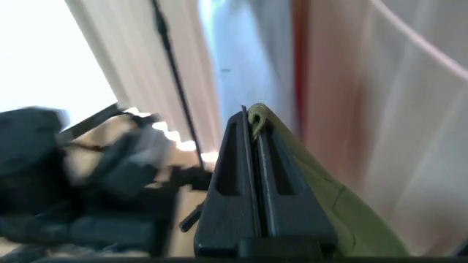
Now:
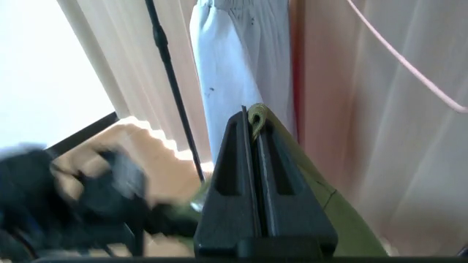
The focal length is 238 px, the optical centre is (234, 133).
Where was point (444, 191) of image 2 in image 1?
[449, 182]
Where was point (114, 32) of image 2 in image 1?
[115, 21]
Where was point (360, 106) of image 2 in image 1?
[365, 94]
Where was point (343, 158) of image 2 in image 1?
[346, 148]
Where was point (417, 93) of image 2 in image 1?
[424, 80]
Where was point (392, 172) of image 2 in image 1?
[396, 163]
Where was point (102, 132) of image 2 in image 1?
[101, 125]
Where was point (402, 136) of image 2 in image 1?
[408, 126]
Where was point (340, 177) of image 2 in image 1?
[343, 168]
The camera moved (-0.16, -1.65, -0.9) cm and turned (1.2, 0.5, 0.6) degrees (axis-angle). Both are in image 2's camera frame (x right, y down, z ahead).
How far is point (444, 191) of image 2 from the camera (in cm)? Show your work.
In image 1: (449, 182)
Lens distortion: small
With the camera's turn undone = (449, 182) rotated by (-1.2, -0.5, -0.6) degrees = (447, 185)
Shift in y = 185 − 191 = -6 px, too small to triangulate
Estimated depth ≈ 51.7 cm
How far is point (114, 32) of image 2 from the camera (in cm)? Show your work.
In image 1: (115, 21)
Lens distortion: small
With the camera's turn undone = (115, 21) rotated by (-1.2, -0.5, -0.6) degrees = (112, 28)
Shift in y = 28 − 32 = -4 px, too small to triangulate
Estimated depth ≈ 97.7 cm
